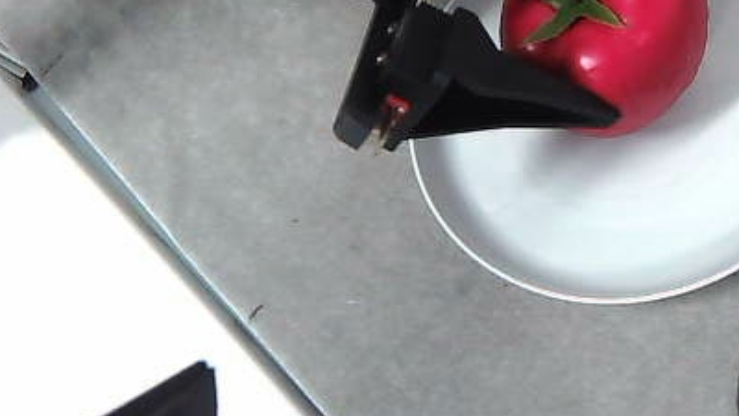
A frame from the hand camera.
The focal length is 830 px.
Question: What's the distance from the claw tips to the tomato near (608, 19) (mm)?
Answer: 199 millimeters

